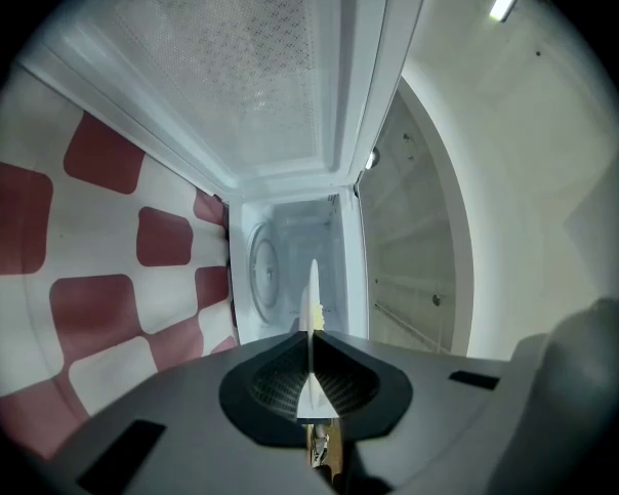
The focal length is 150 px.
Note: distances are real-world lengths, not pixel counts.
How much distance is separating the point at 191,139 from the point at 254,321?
30.9cm

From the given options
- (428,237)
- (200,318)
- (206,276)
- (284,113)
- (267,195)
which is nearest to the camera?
(284,113)

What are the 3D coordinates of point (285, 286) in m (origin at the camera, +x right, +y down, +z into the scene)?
(-0.080, 0.130, 0.500)

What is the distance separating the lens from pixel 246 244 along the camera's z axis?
276mm

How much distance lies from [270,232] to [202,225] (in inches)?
7.79

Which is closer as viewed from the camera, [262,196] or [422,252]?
[262,196]

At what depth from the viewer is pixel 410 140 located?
109.59 inches

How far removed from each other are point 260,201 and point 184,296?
0.640ft

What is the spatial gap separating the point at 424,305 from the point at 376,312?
8.673ft

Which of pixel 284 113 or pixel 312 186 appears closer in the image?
pixel 284 113

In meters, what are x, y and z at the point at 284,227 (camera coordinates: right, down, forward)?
(-0.081, -0.067, 0.495)

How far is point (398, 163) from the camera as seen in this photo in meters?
3.518

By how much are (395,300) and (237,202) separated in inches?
206.37

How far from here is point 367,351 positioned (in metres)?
0.065

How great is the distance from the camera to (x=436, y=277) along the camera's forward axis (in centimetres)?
272.2

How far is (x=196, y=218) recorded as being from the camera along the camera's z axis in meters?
0.204

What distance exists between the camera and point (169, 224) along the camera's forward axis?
0.154 metres

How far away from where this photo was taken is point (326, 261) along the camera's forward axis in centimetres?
50.1

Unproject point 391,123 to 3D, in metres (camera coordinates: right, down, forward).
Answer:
(2.168, -3.270, 3.197)

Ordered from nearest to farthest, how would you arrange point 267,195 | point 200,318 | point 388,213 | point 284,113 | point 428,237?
point 284,113 < point 200,318 < point 267,195 < point 428,237 < point 388,213

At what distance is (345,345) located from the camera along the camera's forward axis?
0.247 feet

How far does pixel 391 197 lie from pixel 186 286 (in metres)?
5.051

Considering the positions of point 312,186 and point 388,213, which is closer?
point 312,186
